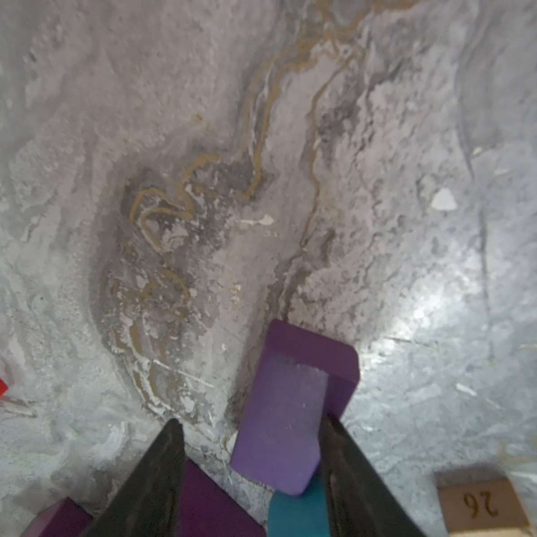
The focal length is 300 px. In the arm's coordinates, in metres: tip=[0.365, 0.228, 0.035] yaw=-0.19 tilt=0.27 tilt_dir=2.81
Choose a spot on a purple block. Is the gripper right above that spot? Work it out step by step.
Purple block: pixel (290, 409)
Spot straight below the gripper: (263, 415)
Error right in the picture ≈ 0.009 m
Error up in the picture ≈ 0.005 m
Picture right, in the arm's axes = (cos(yaw), sin(yaw)) = (cos(-0.19), sin(-0.19)) = (0.982, -0.189)
Picture up, in the arm's axes = (-sin(yaw), cos(yaw)) = (0.189, 0.982)
Move = error right × picture right + error up × picture up = 0.009 × (0.982, -0.189) + 0.005 × (0.189, 0.982) = (0.010, 0.003) m
New position = tip + move = (0.365, 0.228) + (0.010, 0.003) = (0.375, 0.231) m
Distance to move = √(0.010² + 0.003²) = 0.010 m
Lined up (within 0.02 m)? 0.010 < 0.02, so yes
